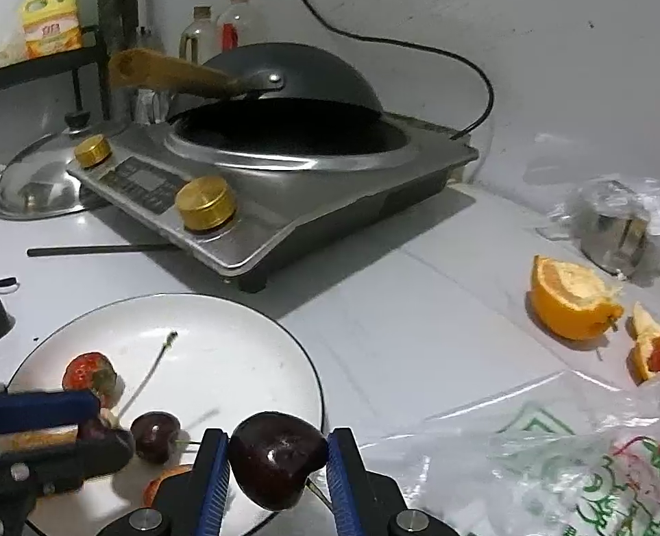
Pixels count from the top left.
Tell me the distance between the camera and point (163, 360). Tell me briefly. Measured from the camera, point (163, 360) is 25.2 cm away.
Could you check which is nearer to the camera, point (191, 512) or point (255, 332)? Answer in a sentence. In the comparison between point (191, 512) and point (255, 332), the closer to the camera is point (191, 512).
Who is nearer to the camera, point (622, 404) or point (499, 294)? Answer in a sentence. Between point (622, 404) and point (499, 294), the one more in the foreground is point (622, 404).
Roughly how far is point (277, 87) from point (163, 360) in the actual scene? Tell me briefly. The Euclidean distance from point (277, 87) to point (163, 360) measures 32.2 cm.
Say how far point (191, 512) is from point (135, 43). Answer in a sentence. A string stretched from point (191, 512) to point (135, 43) would measure 109.1 cm.
